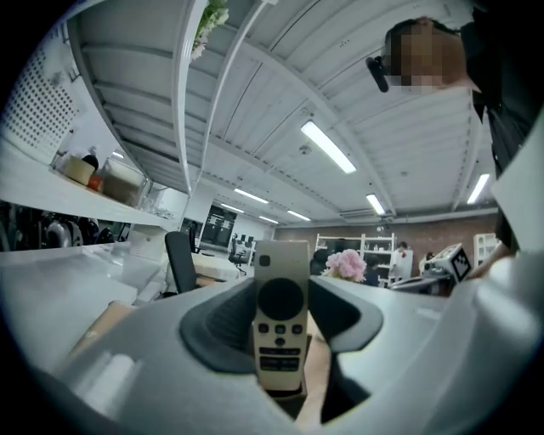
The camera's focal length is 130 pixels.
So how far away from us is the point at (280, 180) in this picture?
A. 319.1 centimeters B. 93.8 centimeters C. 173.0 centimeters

A. 319.1 centimeters

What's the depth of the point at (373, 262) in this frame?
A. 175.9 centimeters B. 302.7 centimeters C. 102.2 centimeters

A. 175.9 centimeters

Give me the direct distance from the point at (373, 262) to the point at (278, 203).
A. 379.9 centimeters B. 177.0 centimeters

A. 379.9 centimeters

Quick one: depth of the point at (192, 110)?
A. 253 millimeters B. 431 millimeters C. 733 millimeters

C. 733 millimeters

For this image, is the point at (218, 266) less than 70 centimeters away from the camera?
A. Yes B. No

B. No

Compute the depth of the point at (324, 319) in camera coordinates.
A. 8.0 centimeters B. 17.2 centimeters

A. 8.0 centimeters

